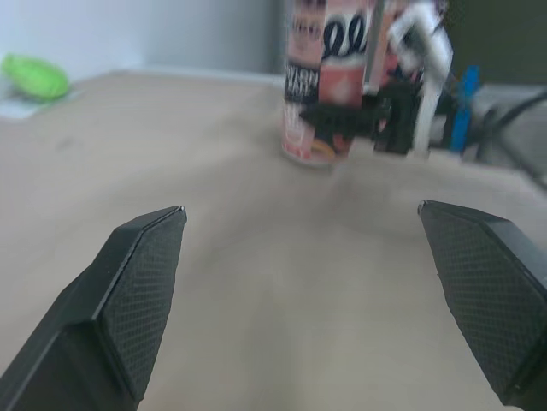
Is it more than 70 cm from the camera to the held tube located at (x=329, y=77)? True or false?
False.

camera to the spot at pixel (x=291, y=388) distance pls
15.9 cm.

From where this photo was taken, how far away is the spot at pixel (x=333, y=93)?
31.3 cm.

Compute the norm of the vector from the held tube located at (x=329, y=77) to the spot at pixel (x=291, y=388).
25.5 cm.

